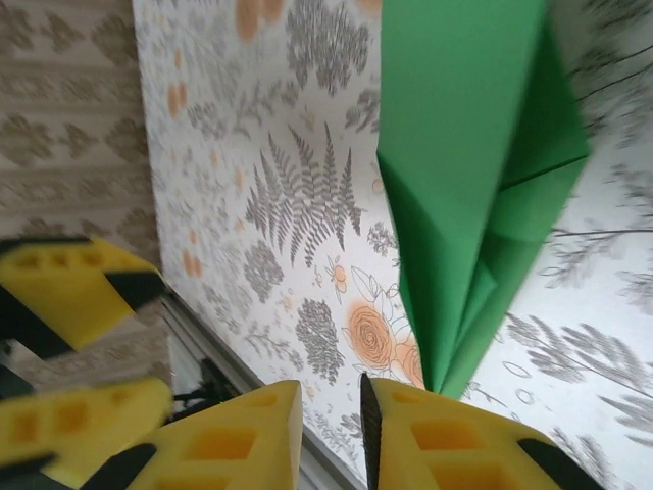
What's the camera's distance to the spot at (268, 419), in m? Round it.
0.07 metres
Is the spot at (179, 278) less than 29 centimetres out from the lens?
nope
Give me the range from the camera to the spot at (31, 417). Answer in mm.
121 millimetres
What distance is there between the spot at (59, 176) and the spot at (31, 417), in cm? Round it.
57 centimetres
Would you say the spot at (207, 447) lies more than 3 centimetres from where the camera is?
yep
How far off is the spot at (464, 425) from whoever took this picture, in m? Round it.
0.07 metres
